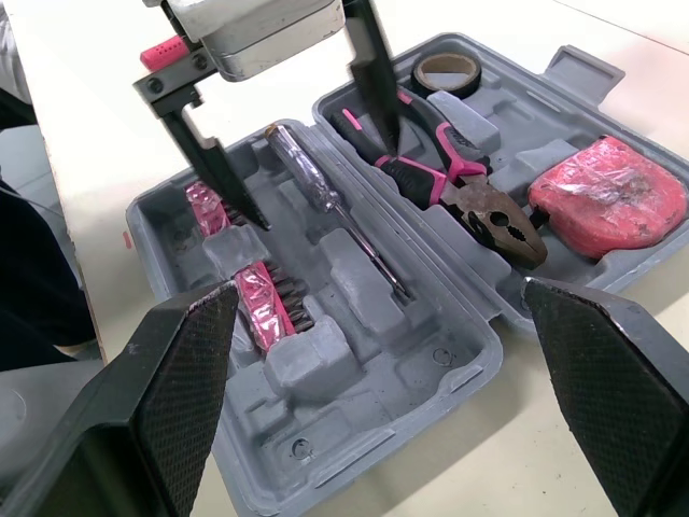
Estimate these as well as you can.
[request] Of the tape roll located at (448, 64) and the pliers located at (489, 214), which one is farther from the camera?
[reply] The tape roll is the more distant one.
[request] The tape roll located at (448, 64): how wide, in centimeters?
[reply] Best guess: 4.3 centimeters.
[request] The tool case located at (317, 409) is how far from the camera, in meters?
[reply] 0.175 meters, roughly.
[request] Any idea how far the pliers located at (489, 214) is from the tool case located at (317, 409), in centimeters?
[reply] Best guess: 11.9 centimeters.
